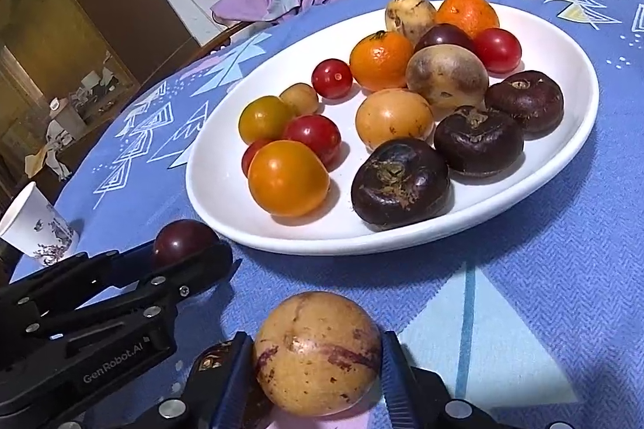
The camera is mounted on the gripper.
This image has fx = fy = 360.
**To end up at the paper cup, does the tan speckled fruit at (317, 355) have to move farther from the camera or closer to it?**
farther

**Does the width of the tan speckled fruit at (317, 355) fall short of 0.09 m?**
yes

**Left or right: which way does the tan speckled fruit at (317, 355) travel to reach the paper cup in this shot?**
left

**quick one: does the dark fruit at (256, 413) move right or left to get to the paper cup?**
left

